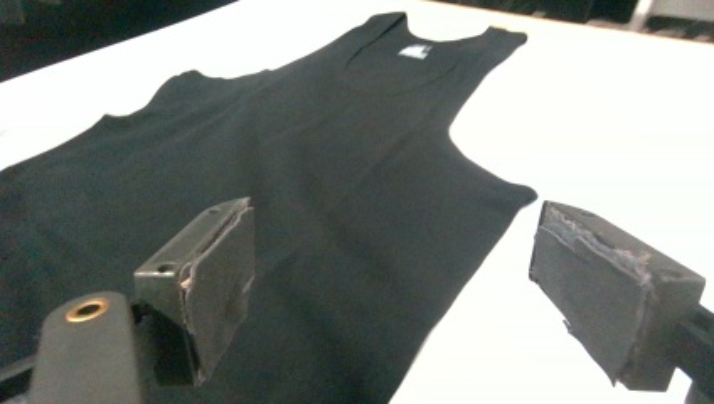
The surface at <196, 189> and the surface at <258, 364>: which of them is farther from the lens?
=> surface at <196, 189>
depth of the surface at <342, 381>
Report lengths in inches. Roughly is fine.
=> 6
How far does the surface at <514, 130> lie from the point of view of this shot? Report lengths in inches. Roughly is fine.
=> 11
